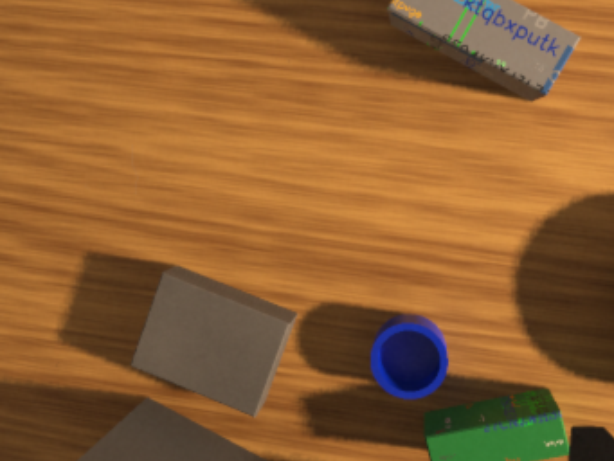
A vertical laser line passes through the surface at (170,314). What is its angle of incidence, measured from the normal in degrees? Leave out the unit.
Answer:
0
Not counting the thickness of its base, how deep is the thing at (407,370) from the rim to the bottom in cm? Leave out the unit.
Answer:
1.6
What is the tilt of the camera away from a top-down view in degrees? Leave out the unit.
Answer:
10
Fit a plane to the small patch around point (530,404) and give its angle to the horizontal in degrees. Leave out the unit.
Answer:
90
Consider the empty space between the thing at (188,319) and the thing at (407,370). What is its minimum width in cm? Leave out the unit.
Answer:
4.0
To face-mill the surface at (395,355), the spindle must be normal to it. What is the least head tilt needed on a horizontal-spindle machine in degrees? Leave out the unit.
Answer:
90
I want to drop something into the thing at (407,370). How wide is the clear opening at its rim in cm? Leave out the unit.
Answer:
2.9
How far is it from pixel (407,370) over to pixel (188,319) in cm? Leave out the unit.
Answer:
10.9
